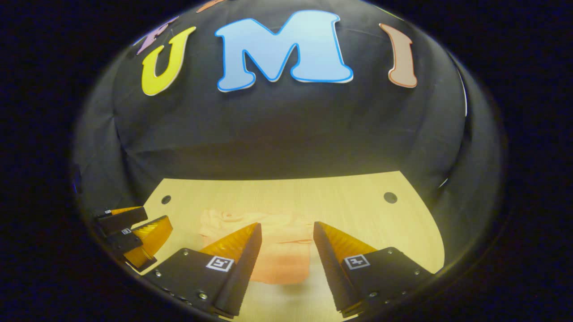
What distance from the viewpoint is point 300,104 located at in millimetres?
318

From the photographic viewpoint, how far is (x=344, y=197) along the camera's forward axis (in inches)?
11.88

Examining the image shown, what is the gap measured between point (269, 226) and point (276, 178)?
0.557 ft

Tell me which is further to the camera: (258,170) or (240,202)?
(258,170)

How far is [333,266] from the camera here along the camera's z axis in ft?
0.208

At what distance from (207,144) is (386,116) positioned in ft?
1.778

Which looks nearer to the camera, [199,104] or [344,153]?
[199,104]

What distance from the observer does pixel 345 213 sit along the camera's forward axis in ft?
0.852

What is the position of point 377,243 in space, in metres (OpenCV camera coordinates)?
(0.163, 0.162, 0.184)

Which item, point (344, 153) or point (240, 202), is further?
point (344, 153)

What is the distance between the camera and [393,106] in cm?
29.6

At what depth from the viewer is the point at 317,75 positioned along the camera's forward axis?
0.860 ft

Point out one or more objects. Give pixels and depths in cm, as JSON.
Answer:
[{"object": "desk", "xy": [358, 210], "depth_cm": 26.2}]

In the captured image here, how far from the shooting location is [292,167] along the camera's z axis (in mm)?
440

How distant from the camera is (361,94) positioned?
0.288m

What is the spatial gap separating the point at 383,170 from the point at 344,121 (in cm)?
21.0

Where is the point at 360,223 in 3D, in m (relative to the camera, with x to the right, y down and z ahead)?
(0.143, 0.131, 0.233)

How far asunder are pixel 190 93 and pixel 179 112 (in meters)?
0.082
